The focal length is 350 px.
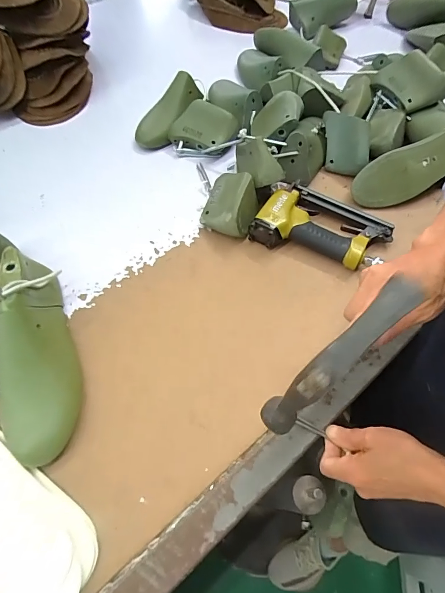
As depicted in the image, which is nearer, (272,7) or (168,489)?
(168,489)

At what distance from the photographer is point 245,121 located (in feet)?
2.164

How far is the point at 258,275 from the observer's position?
53.0 centimetres

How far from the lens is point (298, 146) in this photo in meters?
0.569

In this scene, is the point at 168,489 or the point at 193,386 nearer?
the point at 168,489

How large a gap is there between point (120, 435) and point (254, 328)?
0.207m

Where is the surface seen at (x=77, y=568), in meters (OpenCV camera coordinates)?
(-0.135, 0.255, 0.362)

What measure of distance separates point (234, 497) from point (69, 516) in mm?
168

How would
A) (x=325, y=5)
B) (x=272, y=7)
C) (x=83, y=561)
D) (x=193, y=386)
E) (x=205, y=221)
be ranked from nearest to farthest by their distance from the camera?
(x=83, y=561) → (x=193, y=386) → (x=205, y=221) → (x=325, y=5) → (x=272, y=7)

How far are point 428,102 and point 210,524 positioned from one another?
2.395ft

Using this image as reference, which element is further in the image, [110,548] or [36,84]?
[36,84]

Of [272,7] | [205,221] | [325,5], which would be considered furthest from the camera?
[272,7]

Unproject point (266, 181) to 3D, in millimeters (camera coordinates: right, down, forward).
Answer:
(70, -182, 540)

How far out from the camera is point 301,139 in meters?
0.561

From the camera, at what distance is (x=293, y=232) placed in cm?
53.2

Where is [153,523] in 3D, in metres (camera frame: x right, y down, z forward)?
(-0.070, 0.234, 0.391)

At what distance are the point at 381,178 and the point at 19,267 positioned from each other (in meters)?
0.557

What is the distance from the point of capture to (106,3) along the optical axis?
928mm

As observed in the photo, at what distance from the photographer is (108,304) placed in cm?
50.5

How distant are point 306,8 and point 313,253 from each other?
0.697 metres

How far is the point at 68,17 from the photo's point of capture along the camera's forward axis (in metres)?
0.655

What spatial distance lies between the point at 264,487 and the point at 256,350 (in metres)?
0.153

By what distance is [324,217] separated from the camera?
561 mm
